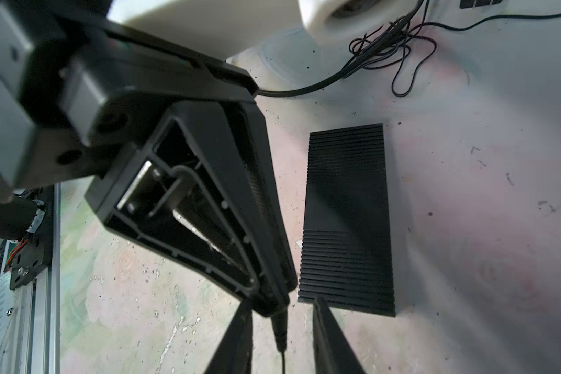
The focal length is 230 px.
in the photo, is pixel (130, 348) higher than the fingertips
No

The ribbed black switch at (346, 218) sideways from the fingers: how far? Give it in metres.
0.055 metres to the right

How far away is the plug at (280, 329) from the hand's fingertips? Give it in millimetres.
Approximately 7 millimetres

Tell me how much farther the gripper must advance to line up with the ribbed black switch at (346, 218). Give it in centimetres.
Approximately 8.7 centimetres

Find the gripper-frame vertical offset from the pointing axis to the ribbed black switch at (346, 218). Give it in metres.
0.021 metres down

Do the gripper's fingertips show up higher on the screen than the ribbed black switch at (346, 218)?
No

